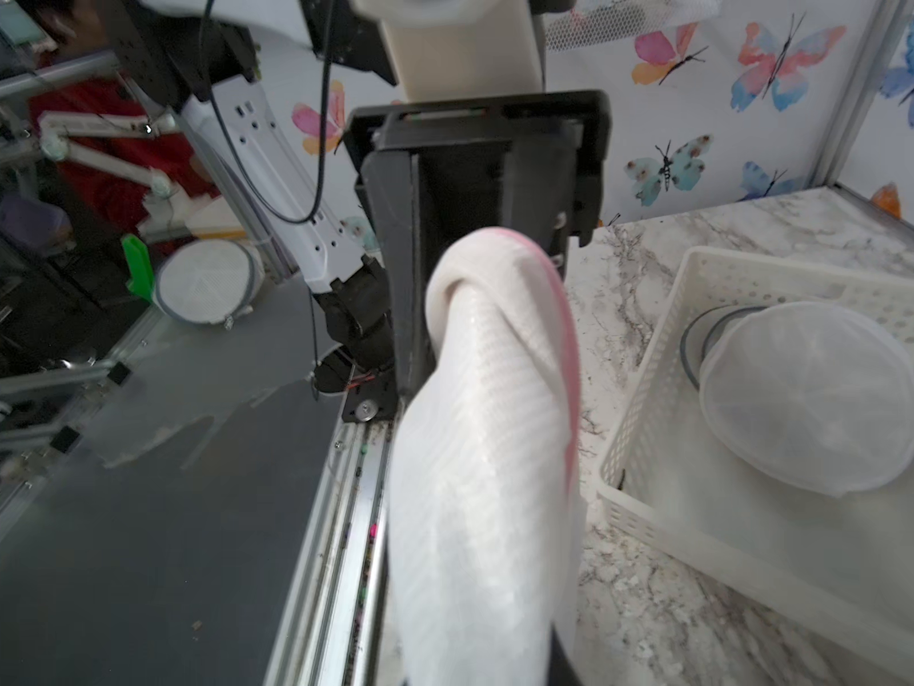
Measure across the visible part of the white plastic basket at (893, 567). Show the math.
True span ≈ 33.2 cm
Edge pixels: (804, 624), (861, 272)
Apparent span = √((861 − 804)² + (624 − 272)²) = 357 px
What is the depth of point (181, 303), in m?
0.686
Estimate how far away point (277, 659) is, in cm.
32.8
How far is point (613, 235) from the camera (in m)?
0.673
